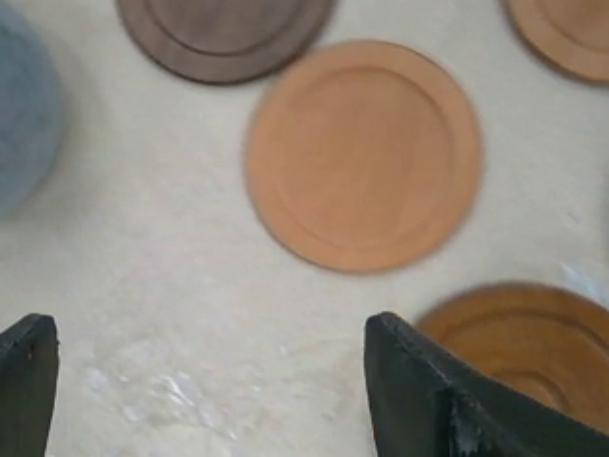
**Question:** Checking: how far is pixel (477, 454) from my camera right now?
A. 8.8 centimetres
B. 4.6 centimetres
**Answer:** A

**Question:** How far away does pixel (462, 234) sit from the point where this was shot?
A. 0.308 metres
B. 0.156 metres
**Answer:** A

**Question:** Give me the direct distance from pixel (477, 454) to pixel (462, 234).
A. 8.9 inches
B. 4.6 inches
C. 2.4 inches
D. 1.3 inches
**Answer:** A

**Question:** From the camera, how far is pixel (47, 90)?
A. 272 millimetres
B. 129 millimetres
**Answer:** A

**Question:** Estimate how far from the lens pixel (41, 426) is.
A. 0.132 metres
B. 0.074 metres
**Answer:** A

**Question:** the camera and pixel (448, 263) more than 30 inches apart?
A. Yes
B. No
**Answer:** B

